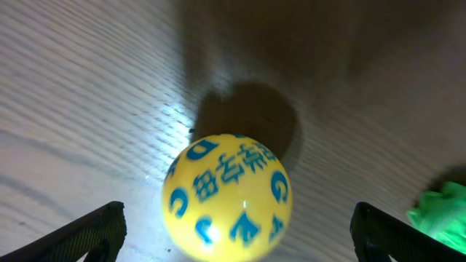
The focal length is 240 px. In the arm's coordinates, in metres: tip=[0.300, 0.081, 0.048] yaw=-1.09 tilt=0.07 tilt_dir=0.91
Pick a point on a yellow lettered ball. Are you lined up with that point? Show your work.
Yellow lettered ball: at (227, 201)
Spot straight below the gripper: (232, 215)
Gap right in the image ≈ -0.002 m
Gap up in the image ≈ 0.008 m
Image right, in the arm's axes = (cos(yaw), sin(yaw)) = (cos(-1.09), sin(-1.09)) = (0.462, -0.887)
Image up, in the arm's axes = (-sin(yaw), cos(yaw)) = (0.887, 0.462)
Move = gap right × image right + gap up × image up = -0.002 × (0.462, -0.887) + 0.008 × (0.887, 0.462) = (0.006, 0.005) m
Goal = tip + move = (0.300, 0.081) + (0.006, 0.005) = (0.306, 0.086) m
Distance to move = √(0.006² + 0.005²) = 0.008 m
Lined up (within 0.02 m)? 0.008 < 0.02, so yes
